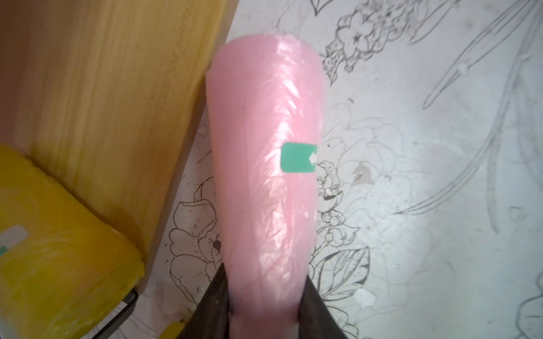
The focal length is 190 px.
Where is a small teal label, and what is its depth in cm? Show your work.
Position in the image: (296, 157)
Opposite edges: (297, 172), (299, 143)
Size in pixels = √((299 − 297)² + (172 − 143)²) = 29 px
Actual size ≈ 1.1 cm
Distance = focal length × actual size ÷ size in pixels = 190 × 1.1 ÷ 29 = 7.2 cm
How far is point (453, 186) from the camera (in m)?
0.104
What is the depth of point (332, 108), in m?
0.112
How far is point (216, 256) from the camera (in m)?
0.136
